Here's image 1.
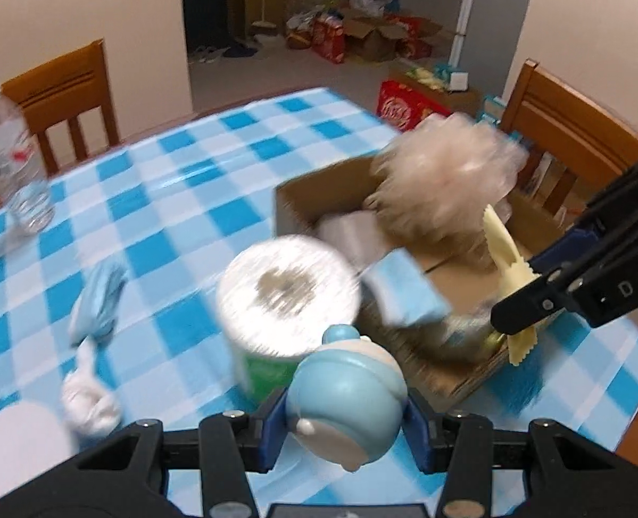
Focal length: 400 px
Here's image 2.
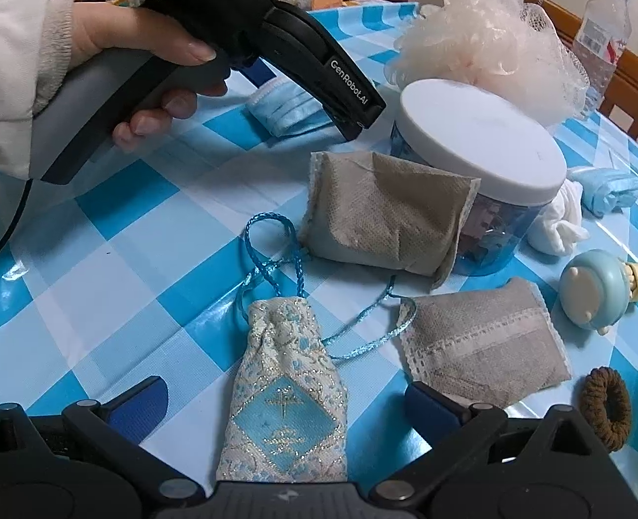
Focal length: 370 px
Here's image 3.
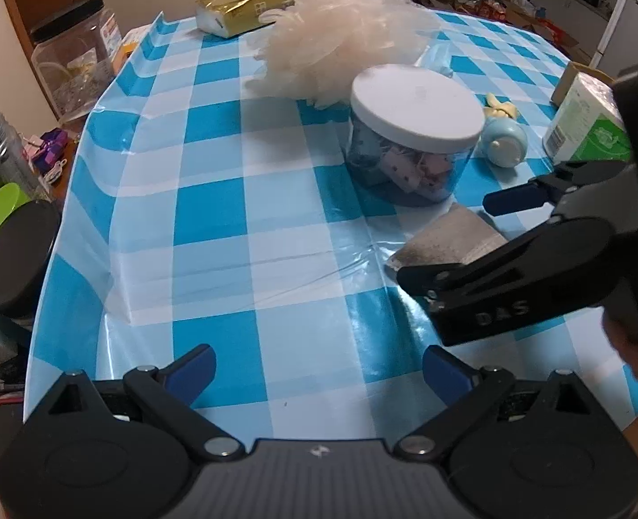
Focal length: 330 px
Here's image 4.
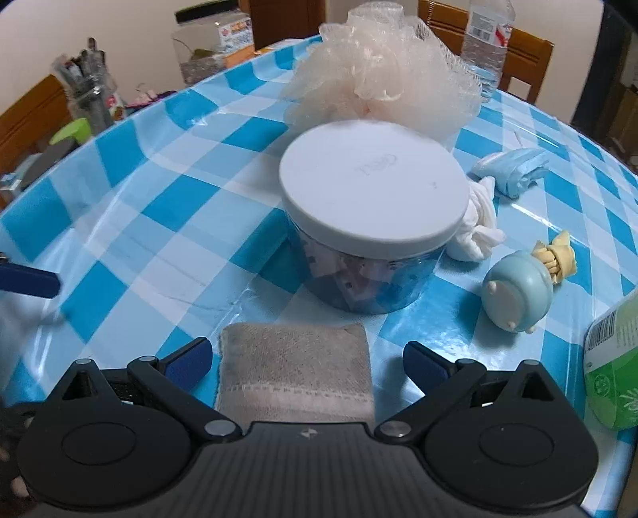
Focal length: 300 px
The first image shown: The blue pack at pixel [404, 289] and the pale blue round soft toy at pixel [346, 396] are 20.7 centimetres apart.
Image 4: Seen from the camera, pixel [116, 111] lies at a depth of 25.7 centimetres.
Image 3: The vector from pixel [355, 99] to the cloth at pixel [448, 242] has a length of 11.3 centimetres.
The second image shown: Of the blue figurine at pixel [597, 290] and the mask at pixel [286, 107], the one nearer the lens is the blue figurine.
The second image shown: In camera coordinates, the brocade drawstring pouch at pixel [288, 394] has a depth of 13.2 centimetres.
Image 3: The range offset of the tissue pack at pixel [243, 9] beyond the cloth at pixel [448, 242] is 17.1 centimetres.
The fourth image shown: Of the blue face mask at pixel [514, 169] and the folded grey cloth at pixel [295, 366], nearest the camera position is the folded grey cloth.
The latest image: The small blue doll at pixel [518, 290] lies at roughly 13.3 centimetres from the camera.
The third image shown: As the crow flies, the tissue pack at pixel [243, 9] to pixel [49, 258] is 44.1 centimetres.
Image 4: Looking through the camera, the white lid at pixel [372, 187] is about 13.1 centimetres away.
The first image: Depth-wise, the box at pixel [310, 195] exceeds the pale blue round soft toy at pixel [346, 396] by 29.7 centimetres.
